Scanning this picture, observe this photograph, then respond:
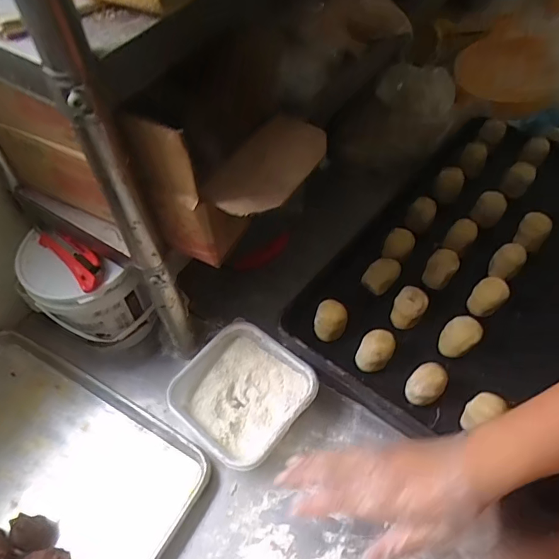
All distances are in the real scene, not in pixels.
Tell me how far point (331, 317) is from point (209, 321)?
22.6cm

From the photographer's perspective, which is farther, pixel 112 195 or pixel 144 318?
pixel 144 318

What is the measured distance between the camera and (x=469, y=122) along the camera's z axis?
879 mm

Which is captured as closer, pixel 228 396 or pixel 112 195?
pixel 112 195

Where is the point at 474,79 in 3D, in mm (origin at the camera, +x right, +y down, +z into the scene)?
(393, -401, 949)

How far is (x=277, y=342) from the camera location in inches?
25.31

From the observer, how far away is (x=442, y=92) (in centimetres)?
94.3

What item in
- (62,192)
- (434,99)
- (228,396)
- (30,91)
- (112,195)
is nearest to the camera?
(30,91)

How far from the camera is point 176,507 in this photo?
581 millimetres

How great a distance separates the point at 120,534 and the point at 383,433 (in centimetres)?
35.8

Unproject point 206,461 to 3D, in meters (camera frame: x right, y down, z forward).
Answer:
(-0.094, 0.233, 0.591)

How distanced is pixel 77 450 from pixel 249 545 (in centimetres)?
26.2

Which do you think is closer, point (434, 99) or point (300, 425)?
point (300, 425)

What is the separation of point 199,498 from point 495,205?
24.14 inches

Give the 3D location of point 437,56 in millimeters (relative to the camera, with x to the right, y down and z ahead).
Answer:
(322, -456, 967)

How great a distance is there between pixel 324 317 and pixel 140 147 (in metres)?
0.316

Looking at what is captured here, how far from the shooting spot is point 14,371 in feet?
2.264

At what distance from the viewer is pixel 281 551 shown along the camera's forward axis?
1.769 ft

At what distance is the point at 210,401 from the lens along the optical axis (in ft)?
2.074

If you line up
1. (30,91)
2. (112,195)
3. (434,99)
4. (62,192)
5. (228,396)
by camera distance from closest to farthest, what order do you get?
1. (30,91)
2. (112,195)
3. (62,192)
4. (228,396)
5. (434,99)

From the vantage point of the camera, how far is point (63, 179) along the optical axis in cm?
54.1

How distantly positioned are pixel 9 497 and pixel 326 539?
1.324ft

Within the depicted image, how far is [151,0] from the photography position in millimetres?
355
